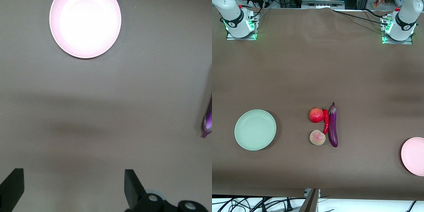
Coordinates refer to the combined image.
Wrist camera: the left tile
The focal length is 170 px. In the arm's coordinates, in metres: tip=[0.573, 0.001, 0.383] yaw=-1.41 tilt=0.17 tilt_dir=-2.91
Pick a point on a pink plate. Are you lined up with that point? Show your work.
Pink plate: at (85, 26)
Where the gripper would land: (80, 96)
Gap right in the picture: about 0.019 m
Gap up in the picture: about 0.200 m
Picture right, in the arm's axes = (cos(yaw), sin(yaw)) = (cos(-1.41), sin(-1.41)) = (0.160, -0.987)
Picture up, in the arm's axes = (-sin(yaw), cos(yaw)) = (0.987, 0.160)
Move = gap right * picture right + gap up * picture up = 0.019 * (0.160, -0.987) + 0.200 * (0.987, 0.160) = (0.200, 0.013) m
New position = tip + move = (0.573, 0.001) + (0.200, 0.013) = (0.773, 0.014) m
Distance to move = sqrt(0.200^2 + 0.013^2) = 0.200 m
Lined up (within 0.02 m)? 0.200 >= 0.02, so no
